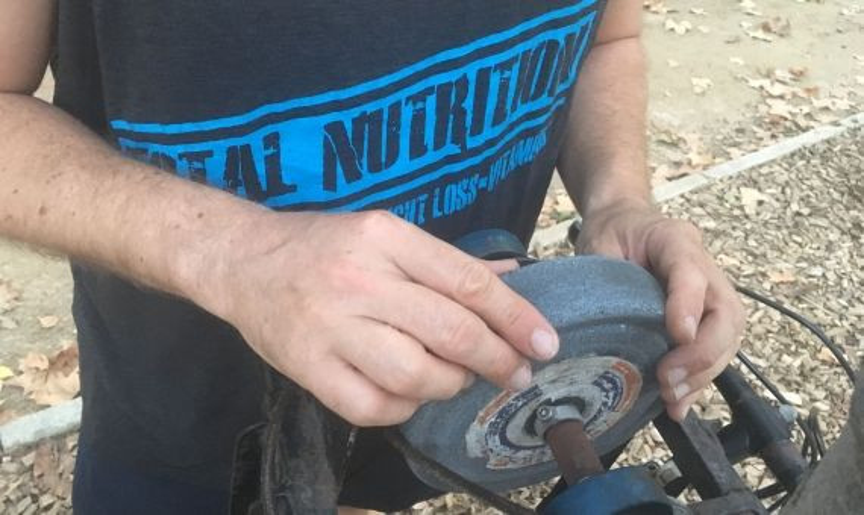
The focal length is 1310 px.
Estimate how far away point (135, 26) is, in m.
0.64
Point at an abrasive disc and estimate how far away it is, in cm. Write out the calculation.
Position in the image: (578, 374)
Endpoints: (435, 486), (657, 284)
Apparent size = sqrt((657 - 435)^2 + (486 - 284)^2) = 300 px
Real size: about 14.5 cm
Distance from the camera = focal length * real size / apparent size = 1310 * 14.5 / 300 = 63.3 cm
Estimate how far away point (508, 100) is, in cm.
75.1
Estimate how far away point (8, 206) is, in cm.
63.4
